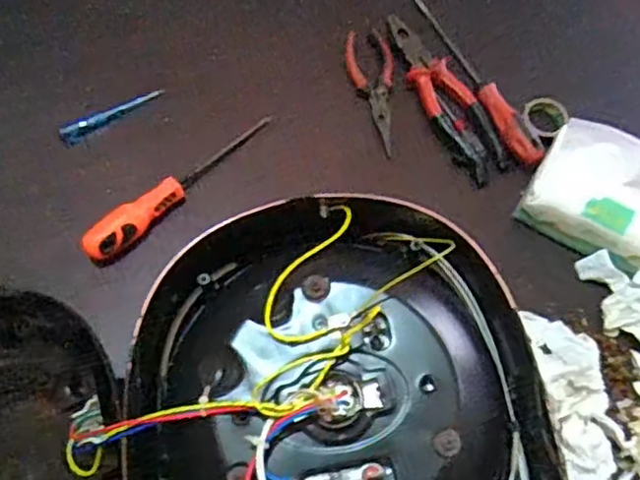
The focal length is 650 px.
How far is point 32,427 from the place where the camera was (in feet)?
1.706

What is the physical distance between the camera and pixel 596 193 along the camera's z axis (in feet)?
1.914

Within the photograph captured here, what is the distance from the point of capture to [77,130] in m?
0.676

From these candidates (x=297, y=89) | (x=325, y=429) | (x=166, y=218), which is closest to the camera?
(x=325, y=429)

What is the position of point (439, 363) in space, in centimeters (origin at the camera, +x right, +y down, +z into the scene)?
(7.1, 7.4, 38.9)

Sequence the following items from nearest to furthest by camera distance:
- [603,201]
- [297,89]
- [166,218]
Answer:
[603,201] < [166,218] < [297,89]

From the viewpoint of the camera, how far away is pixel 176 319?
52.1 centimetres

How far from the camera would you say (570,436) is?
54.5 centimetres

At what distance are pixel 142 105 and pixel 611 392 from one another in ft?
1.761

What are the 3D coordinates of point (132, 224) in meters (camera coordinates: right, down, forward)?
(-0.175, -0.014, 0.608)

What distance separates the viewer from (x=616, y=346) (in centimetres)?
58.6

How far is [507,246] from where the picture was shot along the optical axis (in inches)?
26.60

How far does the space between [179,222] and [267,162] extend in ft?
0.357

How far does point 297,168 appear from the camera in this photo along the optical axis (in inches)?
26.22

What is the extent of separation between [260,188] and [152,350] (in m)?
0.217

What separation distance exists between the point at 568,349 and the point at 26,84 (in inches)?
23.41

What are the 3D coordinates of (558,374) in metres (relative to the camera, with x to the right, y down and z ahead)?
(0.208, 0.117, 0.568)

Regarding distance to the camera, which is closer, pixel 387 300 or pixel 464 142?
pixel 387 300

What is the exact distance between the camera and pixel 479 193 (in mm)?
680

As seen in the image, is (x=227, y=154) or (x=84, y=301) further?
(x=227, y=154)

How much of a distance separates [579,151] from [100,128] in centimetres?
47.1

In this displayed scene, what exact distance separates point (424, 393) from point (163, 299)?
0.246 meters

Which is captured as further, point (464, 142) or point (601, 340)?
point (464, 142)
